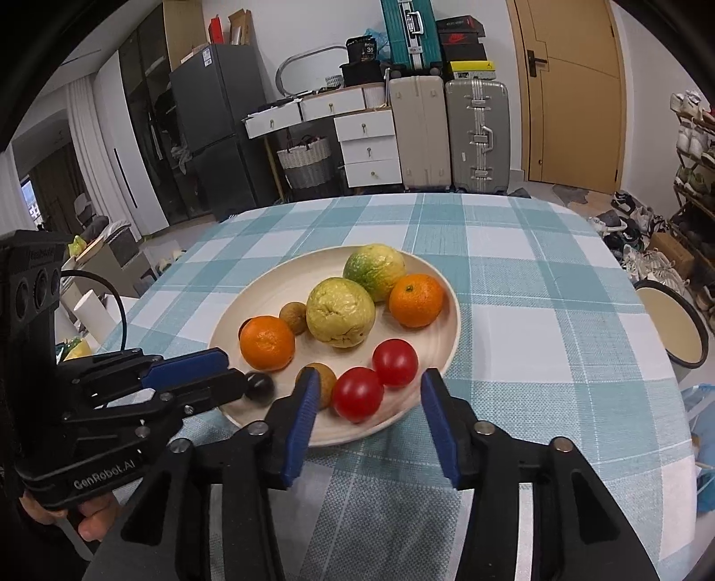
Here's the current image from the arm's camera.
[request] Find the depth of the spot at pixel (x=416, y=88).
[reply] 109.8 cm.
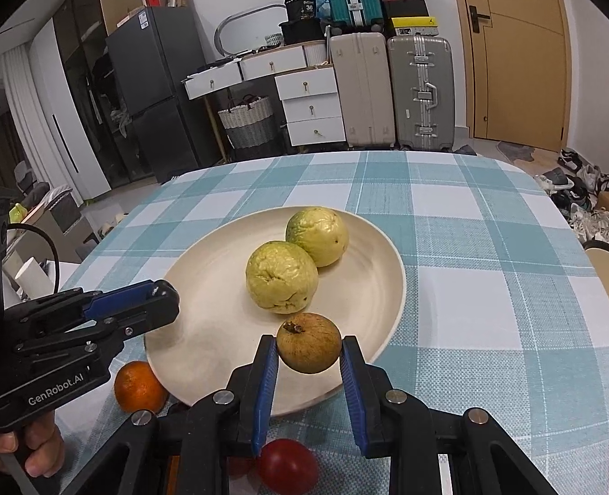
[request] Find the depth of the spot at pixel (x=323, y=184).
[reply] 35.7 cm.
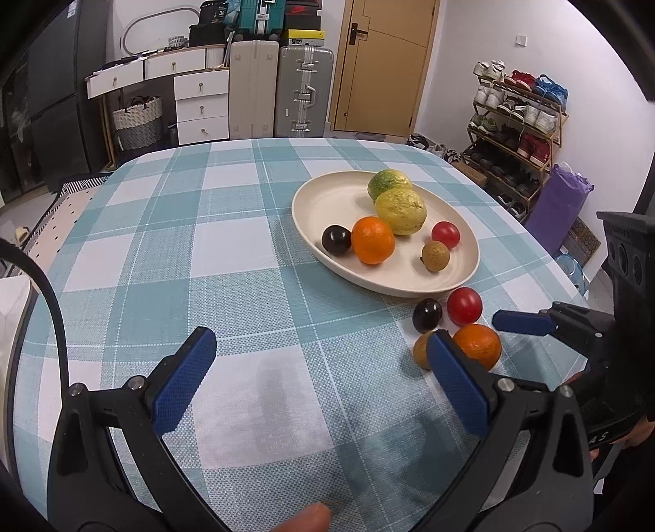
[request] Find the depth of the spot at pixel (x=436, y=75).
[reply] 180.9 cm.
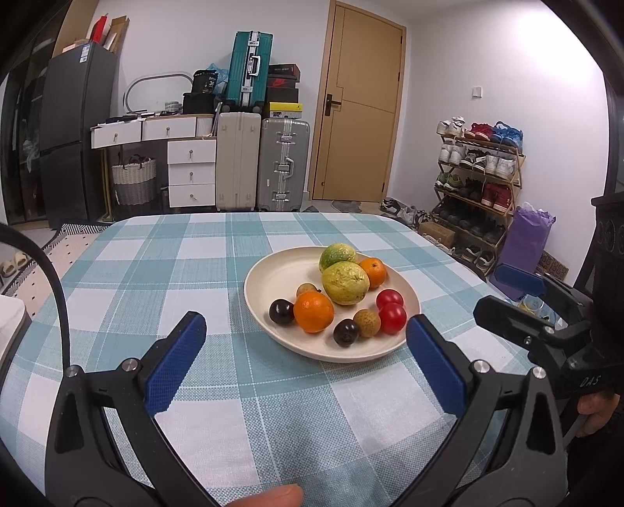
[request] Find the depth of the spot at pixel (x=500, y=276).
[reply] 17.2 cm.
